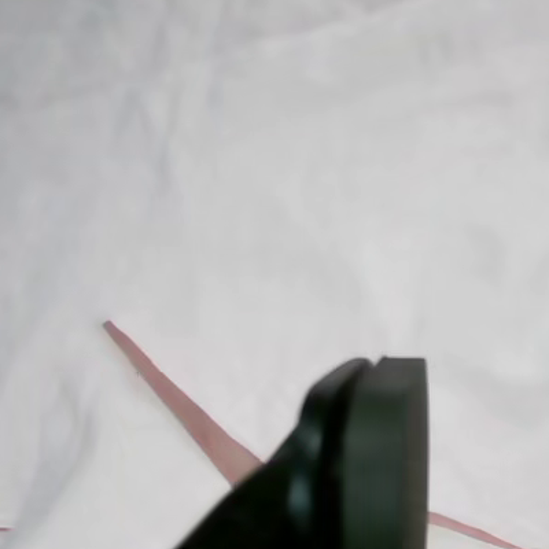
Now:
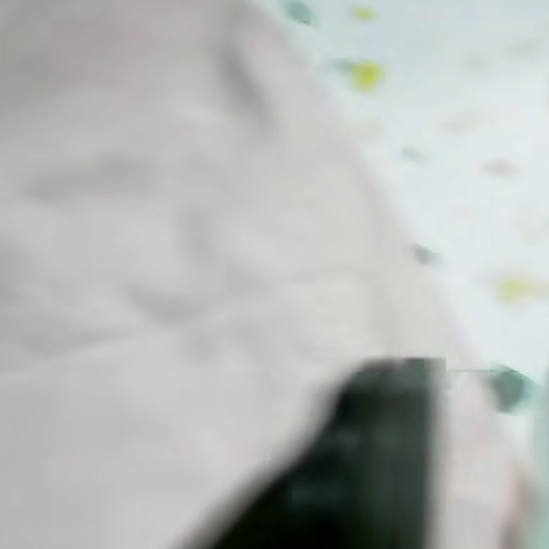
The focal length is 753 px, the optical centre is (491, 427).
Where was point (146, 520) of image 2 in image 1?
[356, 121]
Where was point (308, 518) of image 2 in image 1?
on the gripper
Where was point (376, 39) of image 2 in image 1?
out of view
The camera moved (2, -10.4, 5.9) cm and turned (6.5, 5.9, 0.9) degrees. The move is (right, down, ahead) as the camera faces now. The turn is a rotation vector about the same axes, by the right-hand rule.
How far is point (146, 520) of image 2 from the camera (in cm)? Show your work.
In image 1: (356, 121)
Lens distortion: small
With the camera's turn undone = (356, 121) rotated by (-6.5, -5.9, -0.9) degrees = (277, 213)
Parallax in y = 213 - 520 = -307 px
Pixels from centre = 213 - 427 = -214 px
Depth = (focal length × move down - pixels from centre × move ahead) / parallax = (753 × (-10.4) - (-214) × 5.9) / (-307) = (-7831.2 - (-1262.6)) / (-307) = -6568.6 / (-307) = 21.4 cm
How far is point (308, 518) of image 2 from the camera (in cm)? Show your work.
In image 1: it moves with the camera, so can't triangulate
Depth ≈ 8.4 cm
